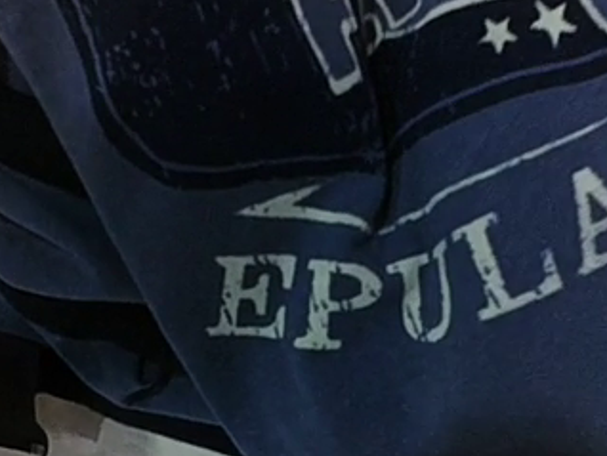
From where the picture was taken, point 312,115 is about 4 in away.
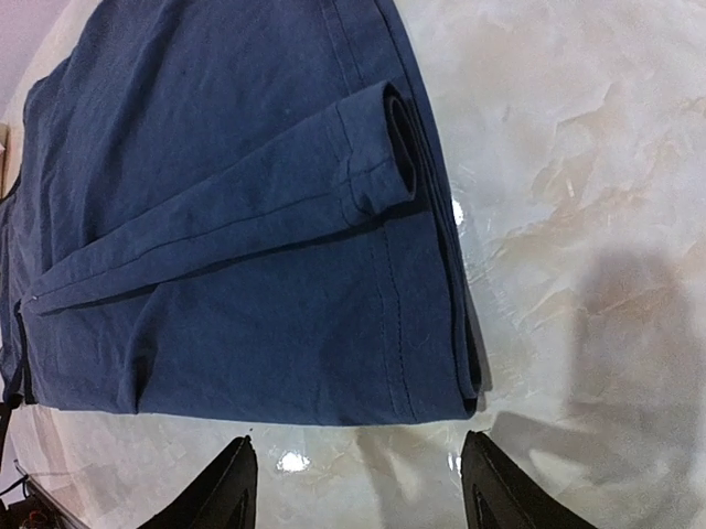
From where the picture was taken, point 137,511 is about 9 in away.
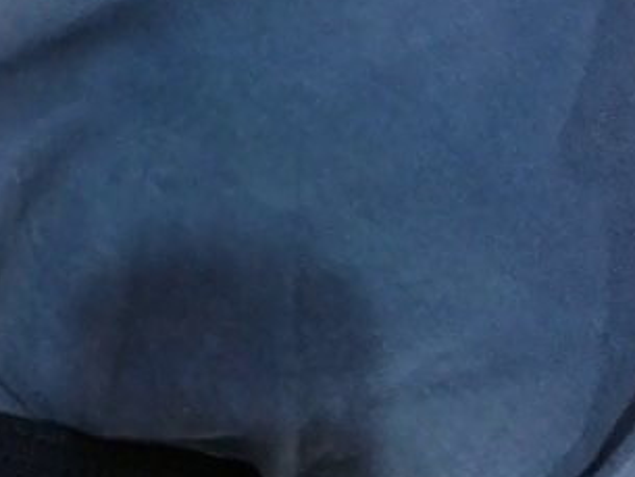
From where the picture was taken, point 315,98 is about 4 in away.
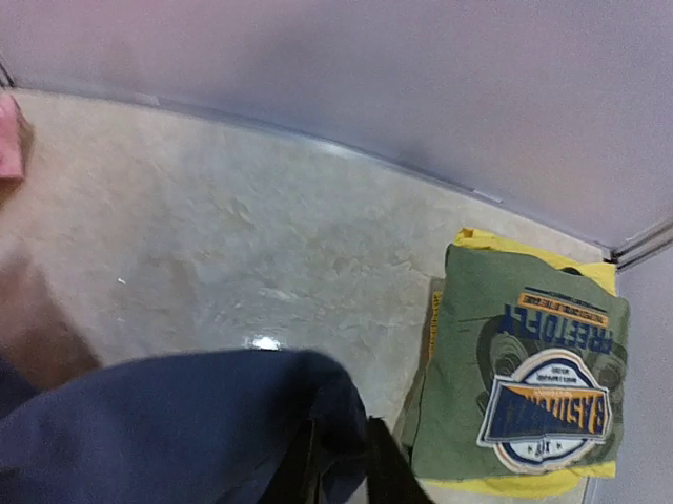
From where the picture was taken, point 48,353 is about 12 in away.
